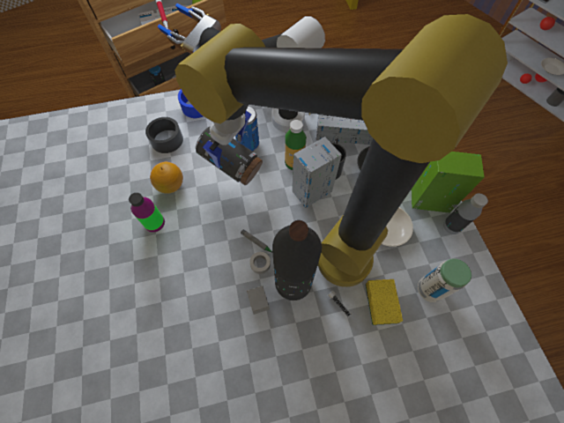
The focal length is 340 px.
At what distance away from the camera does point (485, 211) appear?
1.922 m

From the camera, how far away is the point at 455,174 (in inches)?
29.55

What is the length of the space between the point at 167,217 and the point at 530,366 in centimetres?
89.7

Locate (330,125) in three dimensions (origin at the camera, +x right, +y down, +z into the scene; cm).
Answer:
(13.5, -23.7, 95.0)

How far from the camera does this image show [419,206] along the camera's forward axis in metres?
0.891

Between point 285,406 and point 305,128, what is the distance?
725 mm

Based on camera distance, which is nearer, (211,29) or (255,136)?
(255,136)

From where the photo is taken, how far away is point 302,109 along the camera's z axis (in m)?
0.432

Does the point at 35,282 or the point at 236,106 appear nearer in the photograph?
the point at 236,106

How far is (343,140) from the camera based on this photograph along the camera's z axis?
3.263ft

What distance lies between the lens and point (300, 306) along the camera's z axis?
0.792 m

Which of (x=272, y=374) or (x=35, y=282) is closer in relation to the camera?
(x=272, y=374)

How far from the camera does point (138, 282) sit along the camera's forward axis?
2.682 ft

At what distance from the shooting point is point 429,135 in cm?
32.5

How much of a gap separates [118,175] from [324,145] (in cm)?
57.6

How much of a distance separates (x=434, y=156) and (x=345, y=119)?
65.2cm

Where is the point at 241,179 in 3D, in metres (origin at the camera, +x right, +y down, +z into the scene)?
(-0.095, -0.074, 0.797)
